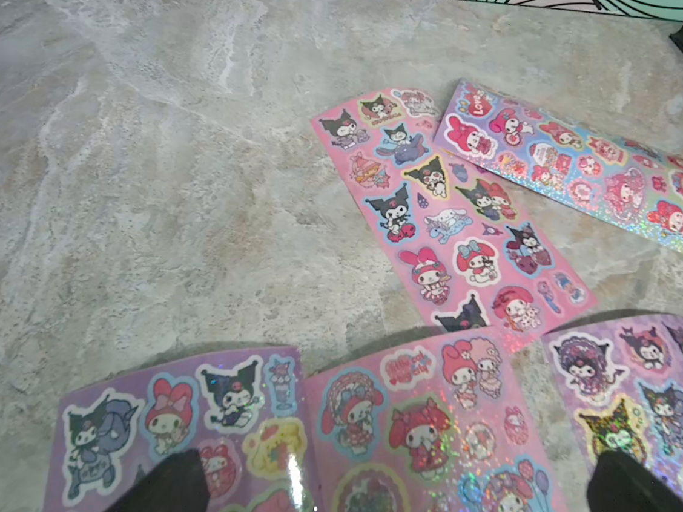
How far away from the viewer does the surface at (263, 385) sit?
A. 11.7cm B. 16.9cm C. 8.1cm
B.
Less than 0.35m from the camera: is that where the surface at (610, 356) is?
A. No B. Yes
B.
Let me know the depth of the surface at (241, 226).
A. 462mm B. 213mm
B.
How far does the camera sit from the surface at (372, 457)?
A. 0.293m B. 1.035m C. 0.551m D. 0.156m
D.
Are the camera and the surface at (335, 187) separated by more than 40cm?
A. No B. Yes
A.
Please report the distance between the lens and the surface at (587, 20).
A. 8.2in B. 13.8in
B.
